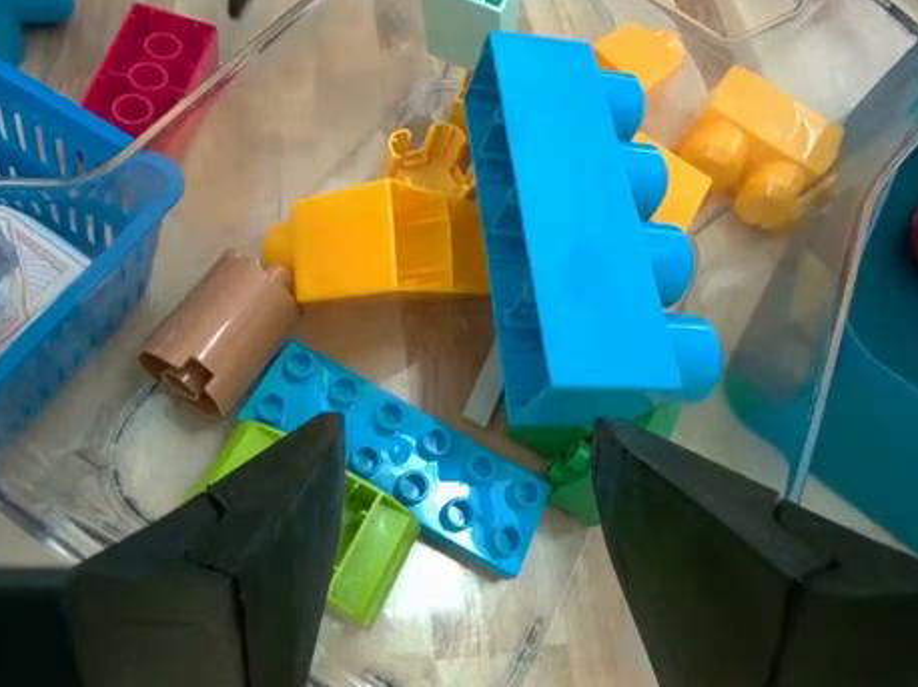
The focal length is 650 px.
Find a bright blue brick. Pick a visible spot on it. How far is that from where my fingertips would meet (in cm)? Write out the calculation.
Where the fingertips would meet: at (473, 443), depth: about 10.9 cm
Bright blue brick: at (474, 495), depth: about 20.1 cm
Ahead = object depth - fingertip depth = 20.1 - 10.9 = 9.2 cm
Right of the fingertips: about 0.9 cm
Down from the fingertips: about 3.2 cm
Distance = sqrt(ahead^2 + right^2 + down^2) = sqrt(9.2^2 + 0.9^2 + 3.2^2) = 9.8 cm
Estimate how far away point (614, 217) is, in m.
0.192
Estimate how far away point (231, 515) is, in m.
0.068
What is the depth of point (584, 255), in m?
0.183
